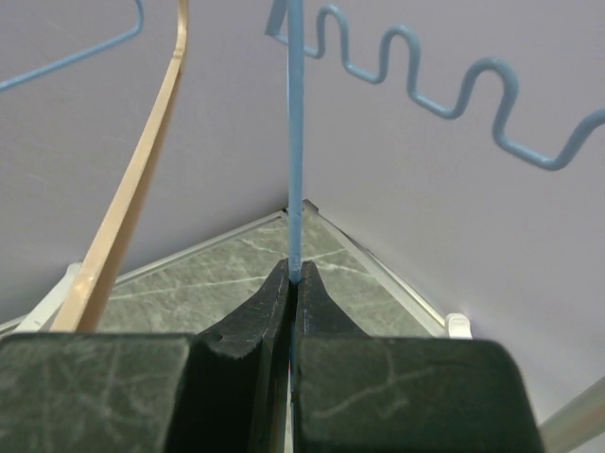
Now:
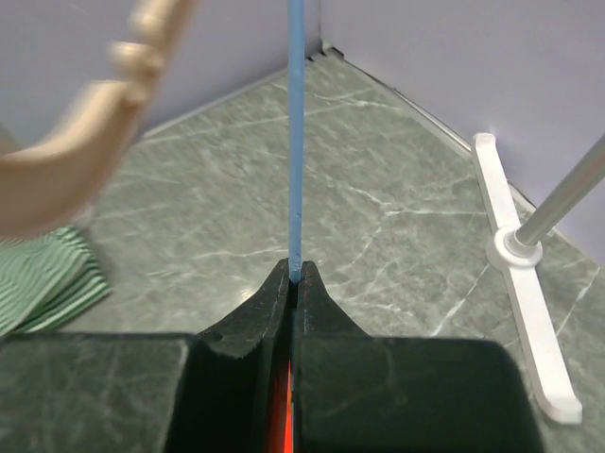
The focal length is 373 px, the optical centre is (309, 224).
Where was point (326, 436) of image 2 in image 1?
on the gripper
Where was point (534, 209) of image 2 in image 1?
hidden
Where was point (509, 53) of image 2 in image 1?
[477, 245]
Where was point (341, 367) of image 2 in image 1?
on the gripper
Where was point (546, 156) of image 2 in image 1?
[525, 353]
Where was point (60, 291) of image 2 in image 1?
out of view
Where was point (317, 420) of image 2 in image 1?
on the gripper
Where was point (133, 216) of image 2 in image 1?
hidden
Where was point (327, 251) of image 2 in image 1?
out of view
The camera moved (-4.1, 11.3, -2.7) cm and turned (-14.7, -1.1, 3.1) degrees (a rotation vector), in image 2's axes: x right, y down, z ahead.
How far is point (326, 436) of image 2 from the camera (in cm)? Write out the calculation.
In image 1: it moves with the camera, so can't triangulate
Estimated depth ≈ 2.9 cm
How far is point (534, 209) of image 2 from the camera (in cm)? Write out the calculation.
In image 1: hidden, so can't triangulate
Estimated depth ≈ 50.6 cm
